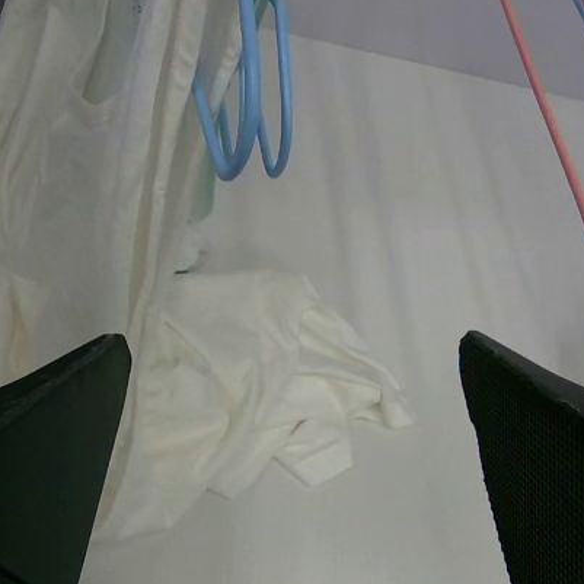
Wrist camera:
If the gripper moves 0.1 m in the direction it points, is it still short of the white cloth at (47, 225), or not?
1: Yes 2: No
1: Yes

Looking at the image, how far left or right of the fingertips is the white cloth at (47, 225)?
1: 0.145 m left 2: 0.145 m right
1: 0.145 m left

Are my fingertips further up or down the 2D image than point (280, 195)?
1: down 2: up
1: down

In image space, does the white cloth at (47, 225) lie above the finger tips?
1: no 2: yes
2: yes

